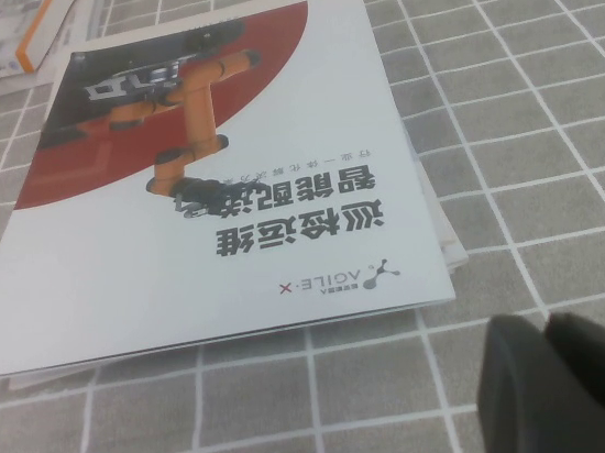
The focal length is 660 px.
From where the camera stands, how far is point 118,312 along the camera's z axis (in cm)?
27.9

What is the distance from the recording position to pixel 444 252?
291 millimetres

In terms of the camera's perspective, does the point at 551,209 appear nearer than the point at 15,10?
Yes

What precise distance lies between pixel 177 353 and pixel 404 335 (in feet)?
0.316

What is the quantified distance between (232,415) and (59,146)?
20.8 cm

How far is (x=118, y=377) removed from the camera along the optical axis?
11.03 inches

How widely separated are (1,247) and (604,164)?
29.2 centimetres

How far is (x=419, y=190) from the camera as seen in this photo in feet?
0.972

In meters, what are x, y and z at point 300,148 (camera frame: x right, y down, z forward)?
(-0.001, -0.039, 0.337)

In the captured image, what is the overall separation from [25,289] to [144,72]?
184mm

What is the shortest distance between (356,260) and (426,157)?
0.100 m

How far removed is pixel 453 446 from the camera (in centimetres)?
23.0

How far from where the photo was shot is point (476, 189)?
323mm

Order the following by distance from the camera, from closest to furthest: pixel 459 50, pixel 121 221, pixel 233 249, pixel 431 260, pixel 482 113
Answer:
pixel 431 260 → pixel 233 249 → pixel 121 221 → pixel 482 113 → pixel 459 50

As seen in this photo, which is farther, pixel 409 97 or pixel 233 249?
pixel 409 97

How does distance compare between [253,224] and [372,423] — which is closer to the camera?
[372,423]

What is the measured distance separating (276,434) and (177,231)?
0.110 m

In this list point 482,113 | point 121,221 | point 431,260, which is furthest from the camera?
point 482,113

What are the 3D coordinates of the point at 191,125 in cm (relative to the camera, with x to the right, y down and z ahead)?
(-6.2, -5.7, 37.3)

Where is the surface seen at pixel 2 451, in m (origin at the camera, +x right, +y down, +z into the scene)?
(-0.121, 0.091, 0.265)

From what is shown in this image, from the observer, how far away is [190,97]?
396mm

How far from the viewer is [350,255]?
0.903 feet

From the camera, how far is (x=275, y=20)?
17.50 inches
